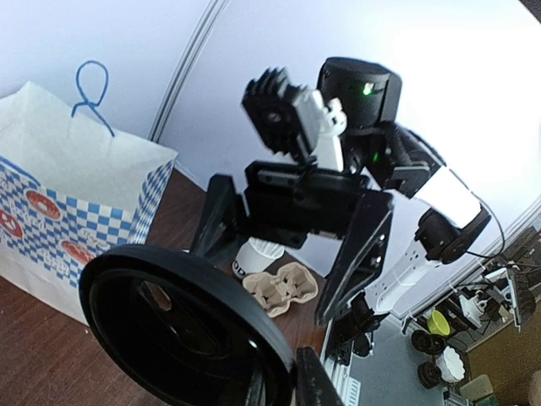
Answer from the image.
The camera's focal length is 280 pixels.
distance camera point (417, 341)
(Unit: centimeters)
78.3 cm
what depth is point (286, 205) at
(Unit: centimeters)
22.4 cm
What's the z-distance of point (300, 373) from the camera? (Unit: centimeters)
7.5 cm
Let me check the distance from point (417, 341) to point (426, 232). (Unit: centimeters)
53.6 cm
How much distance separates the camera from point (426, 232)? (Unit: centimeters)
46.0 cm
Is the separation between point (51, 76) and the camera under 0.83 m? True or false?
true
